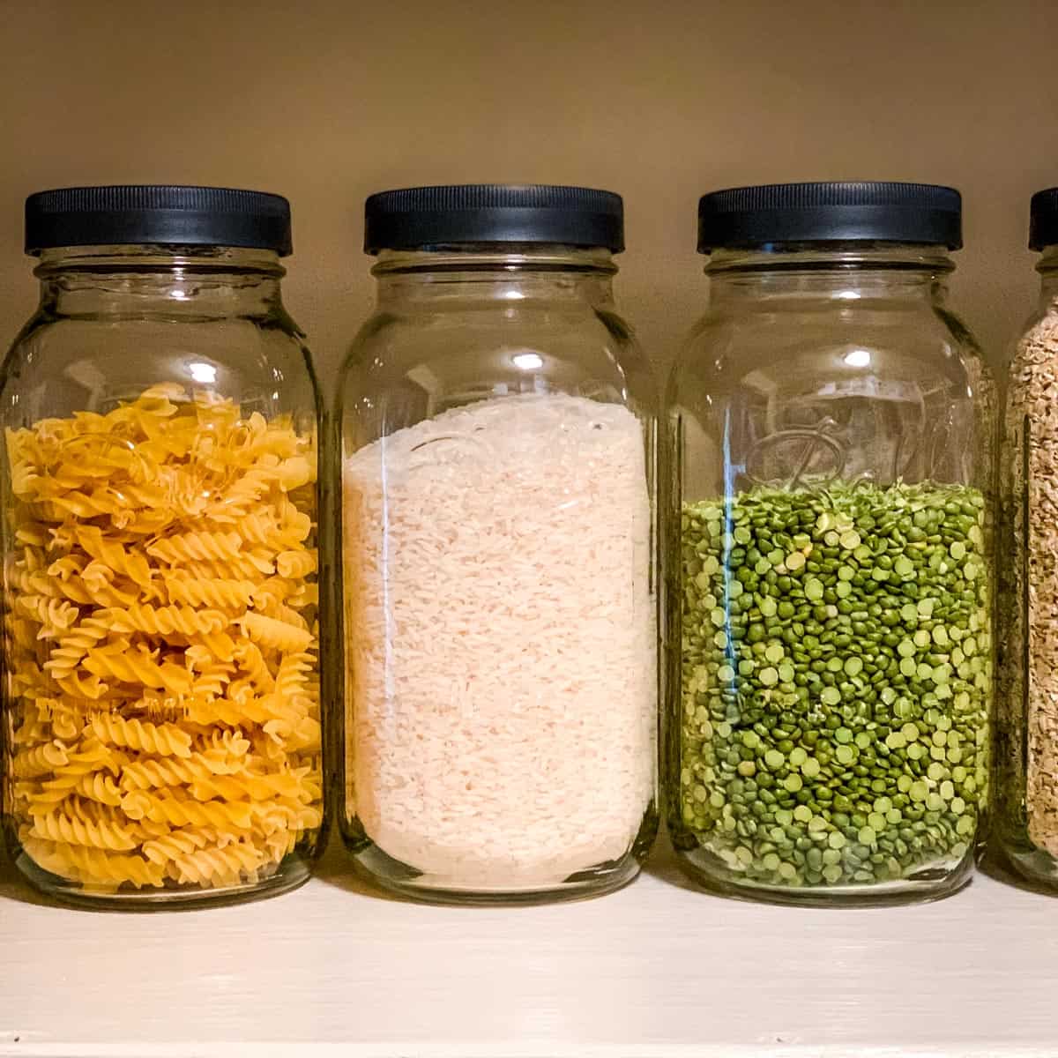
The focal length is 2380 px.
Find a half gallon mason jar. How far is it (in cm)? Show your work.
Location: (830, 554)
Endpoints: (824, 903), (830, 183)
Span in pixels = √((830 − 824)² + (903 − 183)²) = 720 px
True span ≈ 24.4 cm
Depth = focal length × true span / span in pixels = 2380 × 24.4 / 720 = 80.7 cm
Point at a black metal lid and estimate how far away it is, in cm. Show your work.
Location: (830, 215)
Endpoints: (698, 217), (961, 212)
Span in pixels = √((961 − 698)² + (217 − 212)²) = 263 px
True span ≈ 8.8 cm
Depth = focal length × true span / span in pixels = 2380 × 8.8 / 263 = 79.6 cm
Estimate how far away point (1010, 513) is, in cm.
83.8
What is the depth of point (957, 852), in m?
0.809
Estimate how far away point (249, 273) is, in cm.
82.7
